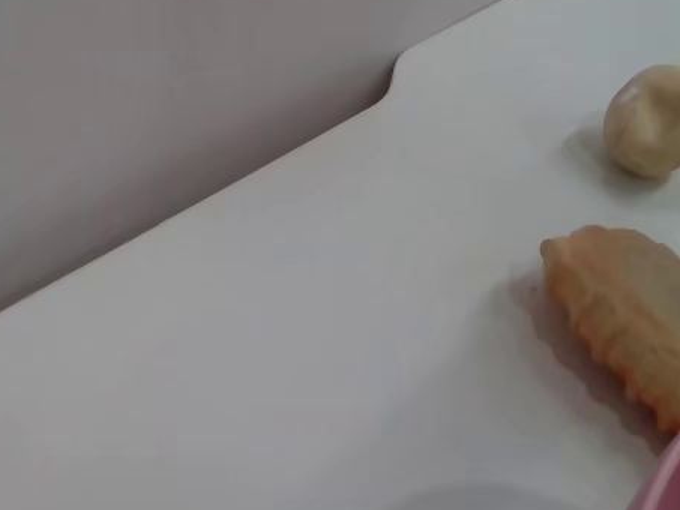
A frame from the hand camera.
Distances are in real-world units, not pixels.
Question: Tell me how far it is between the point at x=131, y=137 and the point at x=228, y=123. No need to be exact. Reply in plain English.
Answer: Going straight from the point at x=131, y=137 to the point at x=228, y=123 covers 6 centimeters.

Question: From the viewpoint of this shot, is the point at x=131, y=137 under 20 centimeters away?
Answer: No

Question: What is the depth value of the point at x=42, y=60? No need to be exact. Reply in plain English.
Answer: The point at x=42, y=60 has a depth from the camera of 34 centimeters.

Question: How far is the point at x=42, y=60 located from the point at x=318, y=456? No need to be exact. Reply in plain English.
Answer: Taking depth into account, the point at x=42, y=60 and the point at x=318, y=456 are 18 centimeters apart.

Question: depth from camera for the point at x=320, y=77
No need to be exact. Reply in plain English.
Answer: Judging by eye, the point at x=320, y=77 is 49 centimeters from the camera.

